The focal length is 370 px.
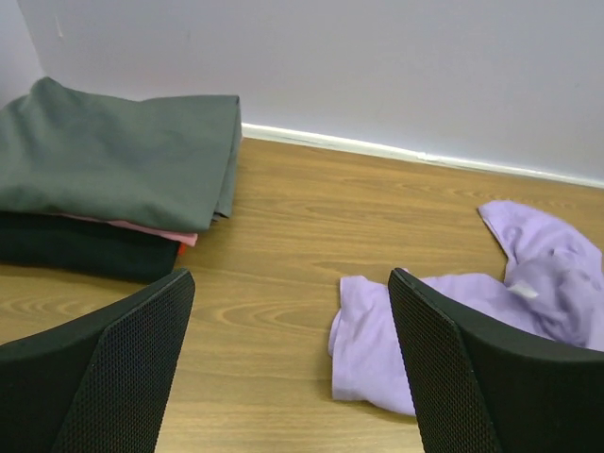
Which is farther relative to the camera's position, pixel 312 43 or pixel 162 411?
pixel 312 43

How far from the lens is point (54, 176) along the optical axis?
13.45 inches

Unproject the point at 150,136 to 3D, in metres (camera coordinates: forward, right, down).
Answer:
(0.411, -0.172, -0.106)

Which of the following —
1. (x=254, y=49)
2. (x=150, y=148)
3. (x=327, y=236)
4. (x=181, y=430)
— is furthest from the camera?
(x=254, y=49)

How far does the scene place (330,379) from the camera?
0.379m

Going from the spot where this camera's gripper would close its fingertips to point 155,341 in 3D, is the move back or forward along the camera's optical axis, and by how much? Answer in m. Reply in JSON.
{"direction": "back", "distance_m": 0.036}

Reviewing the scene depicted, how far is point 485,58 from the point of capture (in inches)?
21.24

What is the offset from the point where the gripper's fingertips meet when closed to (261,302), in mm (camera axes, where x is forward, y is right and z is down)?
(269, -42, 62)

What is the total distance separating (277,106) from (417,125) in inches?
9.40

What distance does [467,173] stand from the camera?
650 mm

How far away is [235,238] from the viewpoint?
1.530 feet

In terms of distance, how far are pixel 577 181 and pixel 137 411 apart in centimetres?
84.4

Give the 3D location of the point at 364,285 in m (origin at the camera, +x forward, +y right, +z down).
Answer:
(0.441, 0.072, 0.065)

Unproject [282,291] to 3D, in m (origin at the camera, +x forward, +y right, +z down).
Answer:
(0.432, -0.026, 0.070)

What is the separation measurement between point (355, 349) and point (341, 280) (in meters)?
0.093

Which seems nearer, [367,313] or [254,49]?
[367,313]

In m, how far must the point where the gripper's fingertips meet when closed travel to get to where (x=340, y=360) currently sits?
0.251

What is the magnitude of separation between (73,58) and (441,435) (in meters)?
0.655

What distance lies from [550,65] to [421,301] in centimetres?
61.4

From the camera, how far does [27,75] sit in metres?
0.516

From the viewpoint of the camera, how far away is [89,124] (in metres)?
0.414

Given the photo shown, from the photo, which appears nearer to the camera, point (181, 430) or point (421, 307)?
point (421, 307)

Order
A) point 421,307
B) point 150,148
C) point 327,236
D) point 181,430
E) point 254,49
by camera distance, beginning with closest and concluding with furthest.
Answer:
point 421,307, point 181,430, point 150,148, point 327,236, point 254,49

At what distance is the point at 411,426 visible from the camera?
1.197 ft

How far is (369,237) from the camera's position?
51.1cm

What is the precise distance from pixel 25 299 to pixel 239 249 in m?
0.225

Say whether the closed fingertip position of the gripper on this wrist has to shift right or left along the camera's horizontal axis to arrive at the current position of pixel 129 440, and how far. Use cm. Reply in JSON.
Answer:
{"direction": "left", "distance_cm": 4.0}
